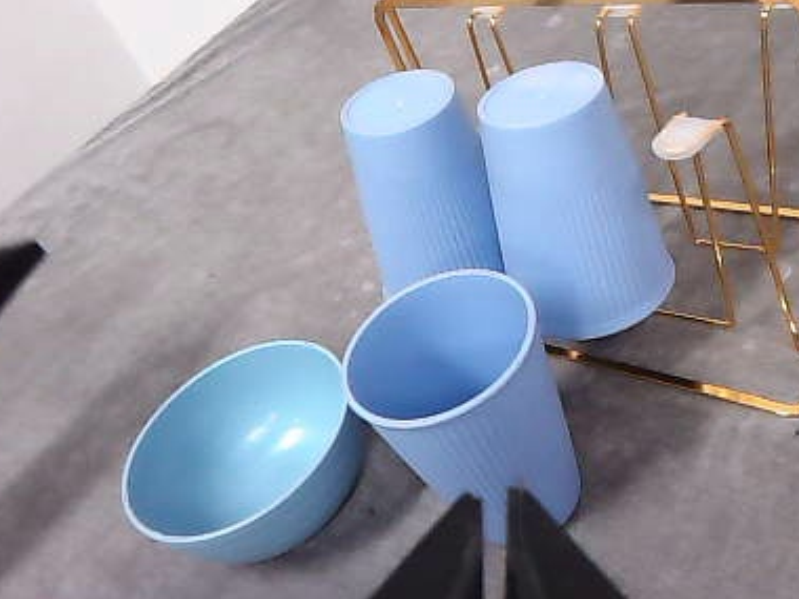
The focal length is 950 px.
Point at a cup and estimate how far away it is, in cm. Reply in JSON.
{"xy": [446, 375], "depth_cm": 42.8}
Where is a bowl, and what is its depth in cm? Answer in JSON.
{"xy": [242, 467], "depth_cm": 50.4}
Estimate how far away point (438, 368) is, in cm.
42.5
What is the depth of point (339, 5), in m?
0.972
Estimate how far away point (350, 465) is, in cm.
45.6
